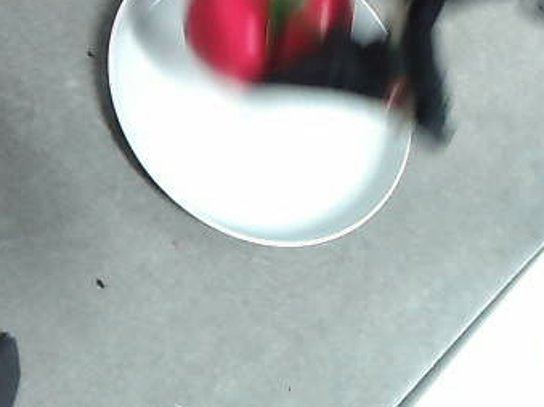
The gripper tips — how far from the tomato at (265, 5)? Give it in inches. Distance from the claw tips to the tomato at (265, 5) is estimated at 7.7 inches.
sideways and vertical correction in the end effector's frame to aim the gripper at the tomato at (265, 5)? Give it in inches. In the gripper's own frame, pointing the fingers straight at the tomato at (265, 5) calls for a shift of 0.4 inches left and 1.3 inches up.
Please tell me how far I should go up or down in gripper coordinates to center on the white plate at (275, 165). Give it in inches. The up/down offset of the white plate at (275, 165) from the tool axis, in the gripper frame, is 2.8 inches down.
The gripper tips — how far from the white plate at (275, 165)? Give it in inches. Distance from the claw tips to the white plate at (275, 165) is estimated at 11.6 inches.
